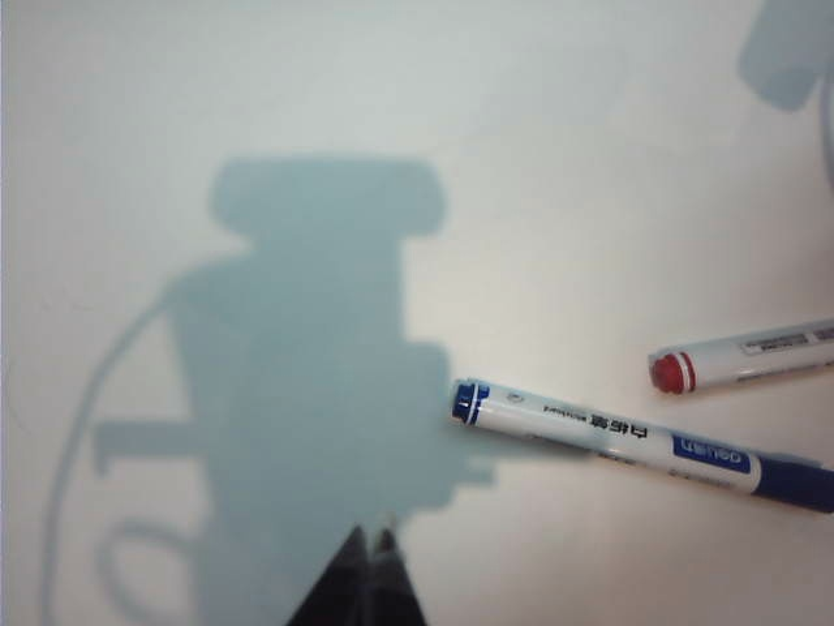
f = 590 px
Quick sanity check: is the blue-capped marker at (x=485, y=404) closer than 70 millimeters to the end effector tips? no
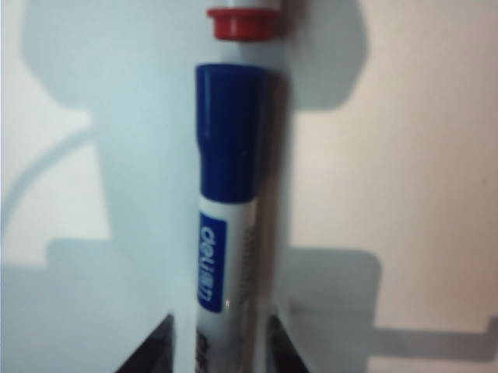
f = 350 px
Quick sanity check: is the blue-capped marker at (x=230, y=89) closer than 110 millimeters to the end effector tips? yes
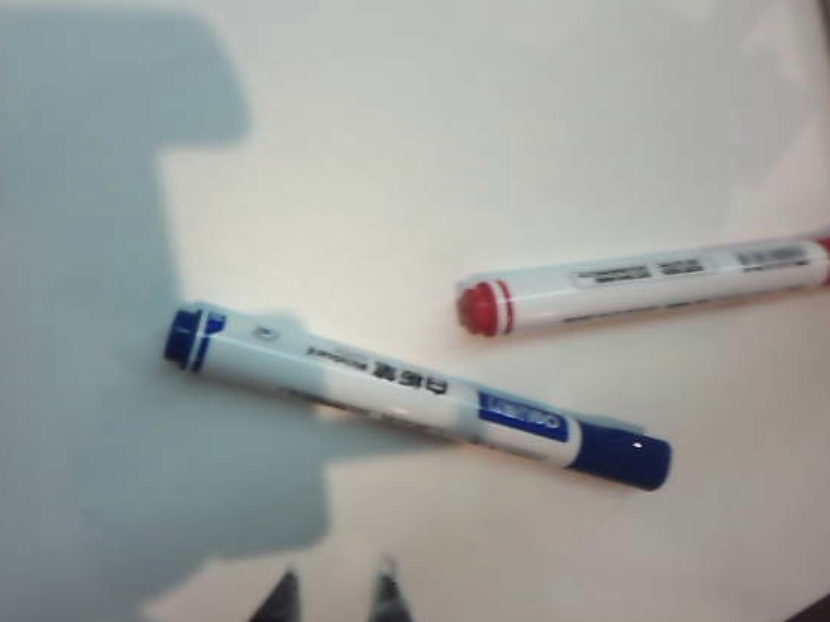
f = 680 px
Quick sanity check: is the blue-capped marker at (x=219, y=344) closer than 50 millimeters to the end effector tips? no
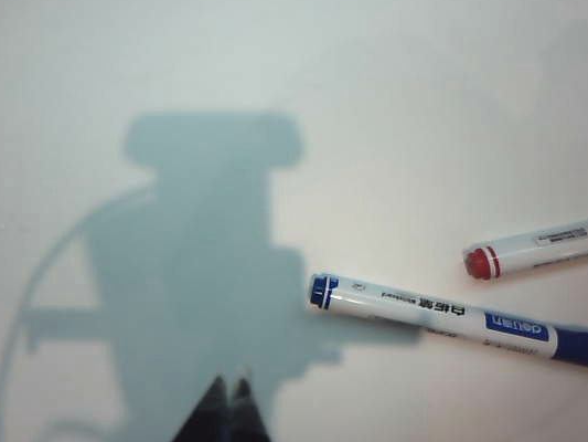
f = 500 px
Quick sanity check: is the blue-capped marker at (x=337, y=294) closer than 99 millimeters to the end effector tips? no
